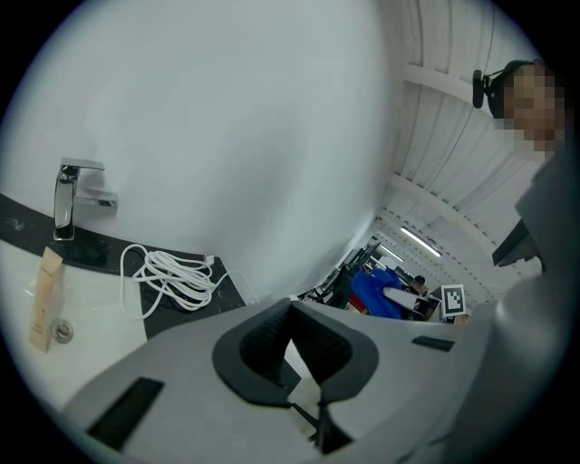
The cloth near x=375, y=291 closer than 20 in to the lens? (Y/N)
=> Y
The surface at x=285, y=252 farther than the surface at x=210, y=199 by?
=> Roughly 31 in
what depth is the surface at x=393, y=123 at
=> Roughly 56 in
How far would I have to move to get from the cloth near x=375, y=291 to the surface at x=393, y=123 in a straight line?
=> Roughly 98 in
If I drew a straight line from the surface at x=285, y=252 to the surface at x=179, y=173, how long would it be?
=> Roughly 42 in
